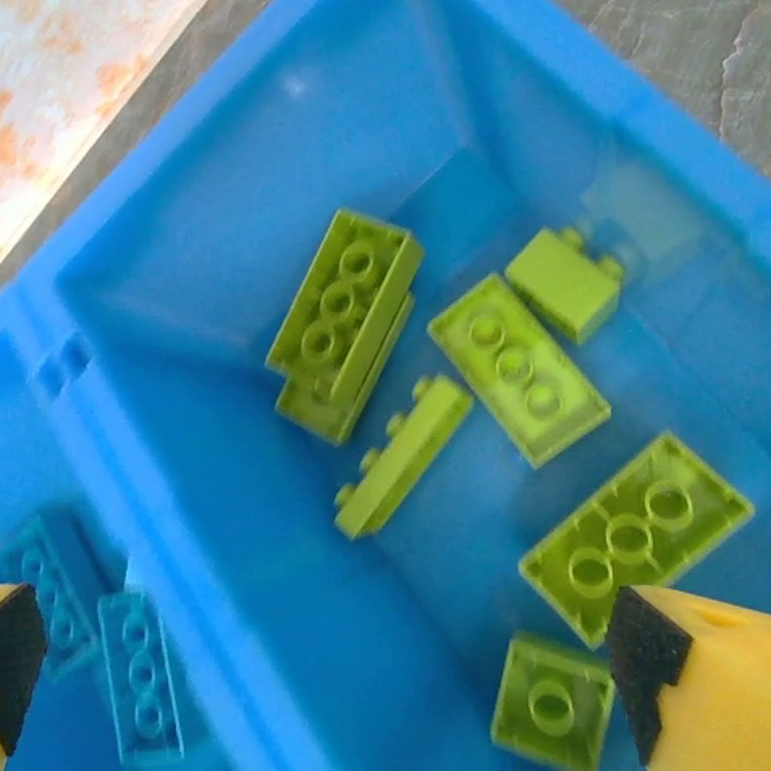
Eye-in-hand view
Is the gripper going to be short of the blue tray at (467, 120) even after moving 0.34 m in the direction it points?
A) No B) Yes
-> A
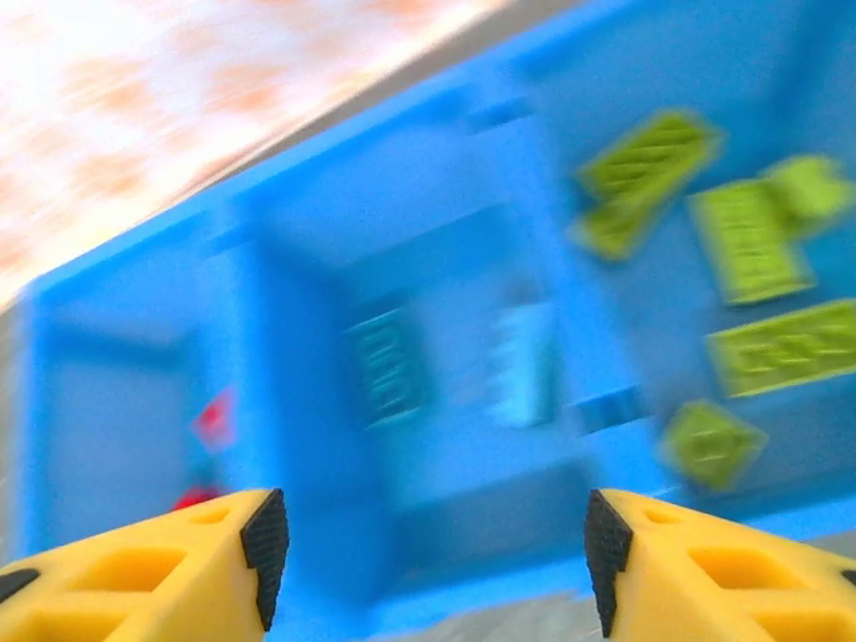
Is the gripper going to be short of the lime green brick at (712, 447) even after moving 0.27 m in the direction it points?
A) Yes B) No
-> B
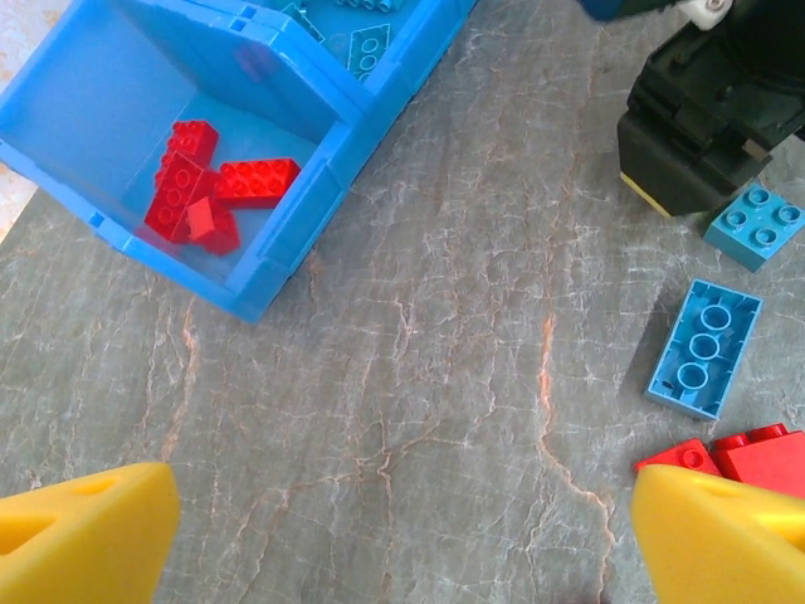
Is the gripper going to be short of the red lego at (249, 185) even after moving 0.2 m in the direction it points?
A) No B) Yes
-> B
